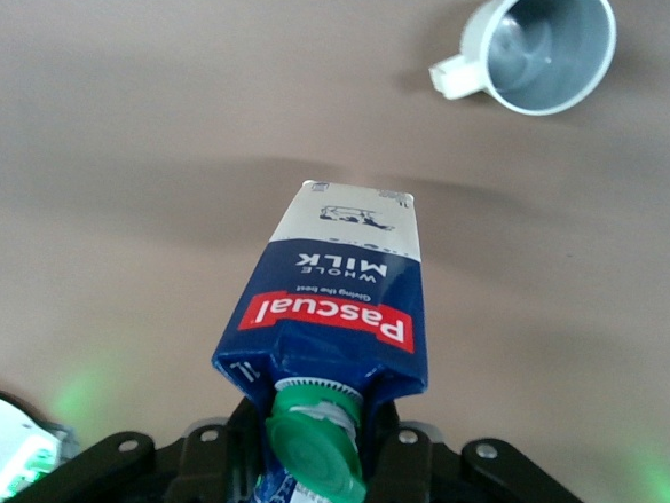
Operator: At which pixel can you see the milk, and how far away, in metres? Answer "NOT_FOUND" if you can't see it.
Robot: (330, 303), 0.148 m
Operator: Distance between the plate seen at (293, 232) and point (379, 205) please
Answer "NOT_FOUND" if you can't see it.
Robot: NOT_FOUND
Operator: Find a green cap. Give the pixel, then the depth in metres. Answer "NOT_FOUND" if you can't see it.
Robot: (315, 452), 0.122 m
